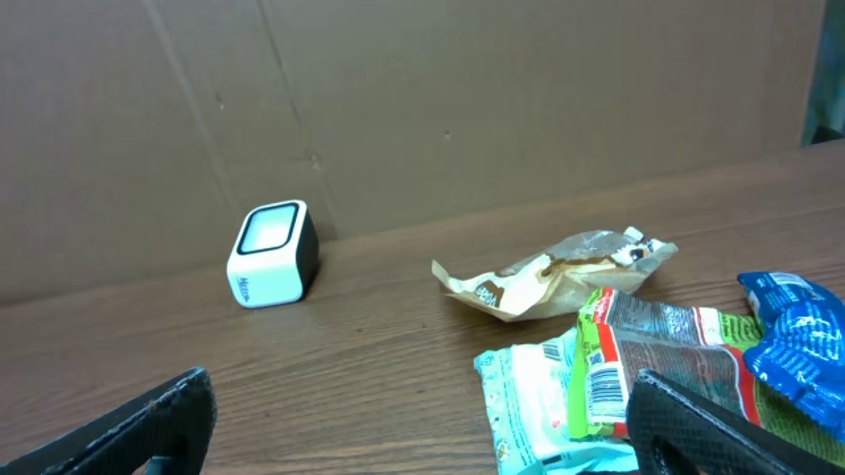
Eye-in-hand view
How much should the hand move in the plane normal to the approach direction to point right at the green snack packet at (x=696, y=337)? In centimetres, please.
19.9 cm right and 12.3 cm down.
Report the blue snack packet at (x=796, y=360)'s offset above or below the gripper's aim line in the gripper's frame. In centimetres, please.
7.1 cm down.
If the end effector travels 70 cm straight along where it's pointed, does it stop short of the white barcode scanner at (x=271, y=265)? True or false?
False.
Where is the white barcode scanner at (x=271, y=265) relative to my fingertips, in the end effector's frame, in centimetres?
17.5 cm left, 16.9 cm down and 36.8 cm forward.
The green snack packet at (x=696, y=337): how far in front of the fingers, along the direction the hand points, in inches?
7.0 in.
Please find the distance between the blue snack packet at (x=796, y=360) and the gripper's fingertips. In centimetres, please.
21.9 cm.
